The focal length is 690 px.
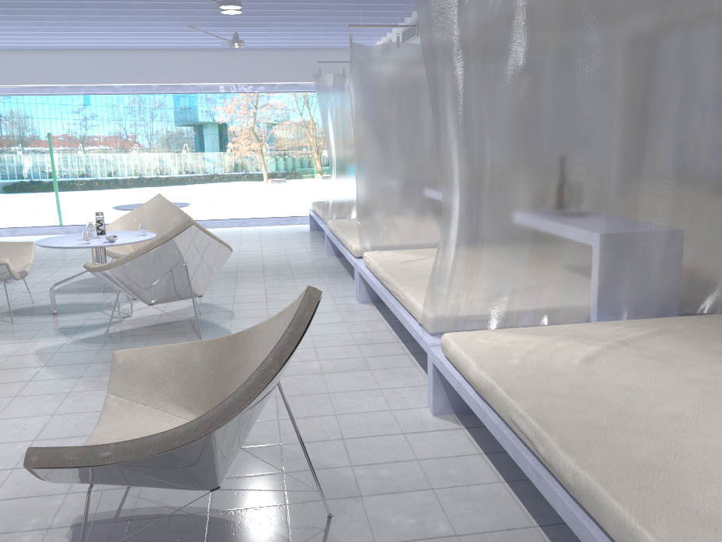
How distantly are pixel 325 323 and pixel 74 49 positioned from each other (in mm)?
6644

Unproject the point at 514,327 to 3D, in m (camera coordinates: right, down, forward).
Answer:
(0.67, 0.25, 3.01)

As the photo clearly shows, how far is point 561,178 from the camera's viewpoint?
2980 millimetres

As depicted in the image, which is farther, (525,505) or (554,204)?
(554,204)

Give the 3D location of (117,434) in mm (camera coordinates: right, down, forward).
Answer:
(-765, 512, 2181)

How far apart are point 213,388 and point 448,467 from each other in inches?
35.3

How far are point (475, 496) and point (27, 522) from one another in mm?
1462

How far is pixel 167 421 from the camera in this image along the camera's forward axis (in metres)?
2.29

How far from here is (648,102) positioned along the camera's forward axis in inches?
119

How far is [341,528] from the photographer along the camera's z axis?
2154mm

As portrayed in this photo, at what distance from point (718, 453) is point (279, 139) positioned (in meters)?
10.4

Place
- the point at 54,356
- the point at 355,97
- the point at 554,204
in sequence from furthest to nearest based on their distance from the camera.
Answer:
the point at 355,97 > the point at 54,356 > the point at 554,204

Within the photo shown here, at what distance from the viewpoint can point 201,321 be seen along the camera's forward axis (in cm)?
474

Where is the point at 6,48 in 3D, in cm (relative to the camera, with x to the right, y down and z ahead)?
(-458, -288, 906)

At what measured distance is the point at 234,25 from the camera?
778 centimetres

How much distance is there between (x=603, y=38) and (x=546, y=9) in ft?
0.89

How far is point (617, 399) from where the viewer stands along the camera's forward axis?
2078mm

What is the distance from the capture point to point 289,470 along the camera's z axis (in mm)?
2548

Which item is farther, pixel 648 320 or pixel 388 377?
pixel 388 377

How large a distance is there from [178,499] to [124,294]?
11.8 ft

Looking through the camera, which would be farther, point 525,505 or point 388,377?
point 388,377

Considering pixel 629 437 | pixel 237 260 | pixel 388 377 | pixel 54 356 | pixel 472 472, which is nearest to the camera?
pixel 629 437

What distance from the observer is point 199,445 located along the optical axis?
1733 mm
